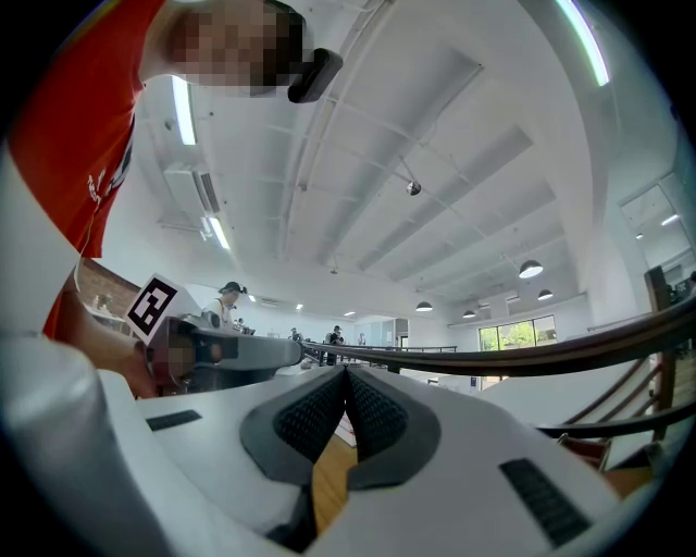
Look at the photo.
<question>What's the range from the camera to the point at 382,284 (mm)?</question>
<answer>The camera is 5777 mm from the point at 382,284.</answer>
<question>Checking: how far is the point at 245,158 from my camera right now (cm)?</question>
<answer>The point at 245,158 sits about 199.9 cm away.</answer>
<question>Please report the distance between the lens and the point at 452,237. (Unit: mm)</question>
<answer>3801 mm or so.</answer>
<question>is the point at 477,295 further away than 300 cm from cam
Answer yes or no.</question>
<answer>Yes</answer>
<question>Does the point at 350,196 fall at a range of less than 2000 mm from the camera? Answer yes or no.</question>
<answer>No</answer>
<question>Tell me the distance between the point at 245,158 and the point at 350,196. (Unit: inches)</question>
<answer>Around 77.2 in, point to point.</answer>
